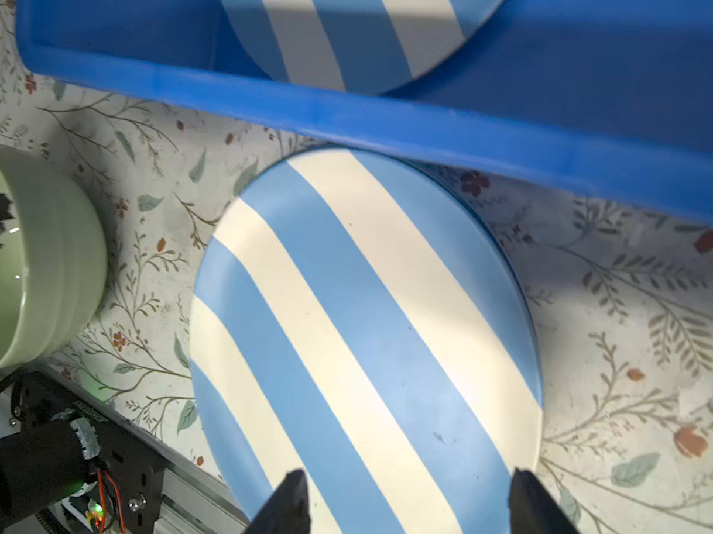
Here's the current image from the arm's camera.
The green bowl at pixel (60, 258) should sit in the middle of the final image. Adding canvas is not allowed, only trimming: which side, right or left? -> Right.
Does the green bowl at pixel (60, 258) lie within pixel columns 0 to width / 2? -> Yes.
